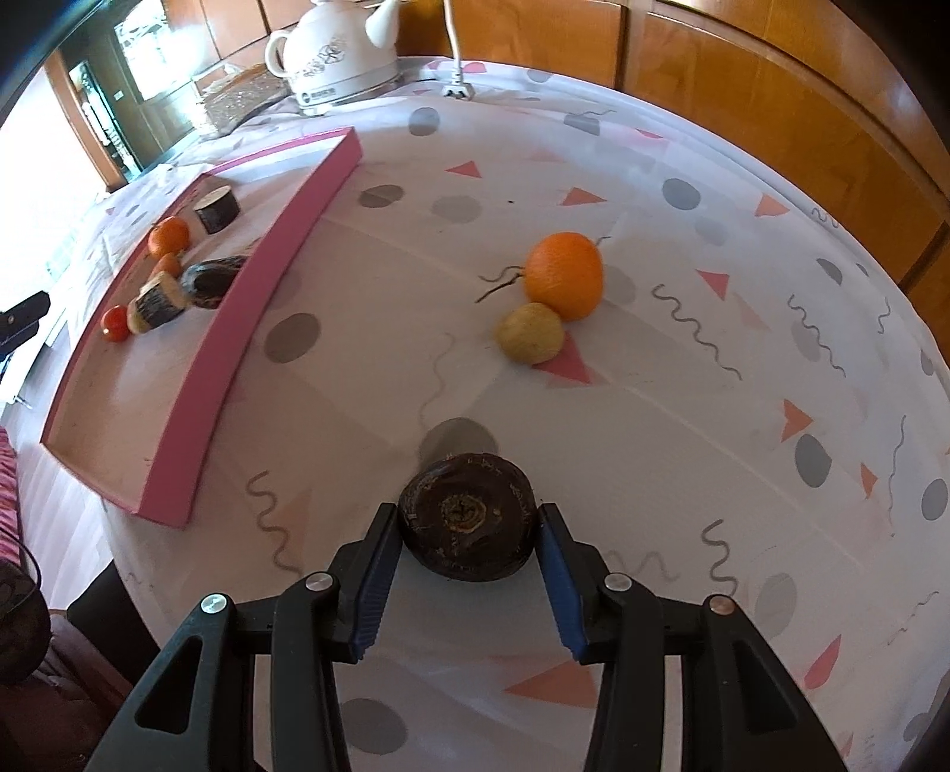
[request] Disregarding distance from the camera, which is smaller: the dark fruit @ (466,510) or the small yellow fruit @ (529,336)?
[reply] The small yellow fruit
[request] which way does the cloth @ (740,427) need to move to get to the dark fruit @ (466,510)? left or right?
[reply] Left
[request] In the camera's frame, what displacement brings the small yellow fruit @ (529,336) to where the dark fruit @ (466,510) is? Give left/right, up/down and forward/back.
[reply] 2.5 centimeters left, 6.0 centimeters down and 3.4 centimeters back
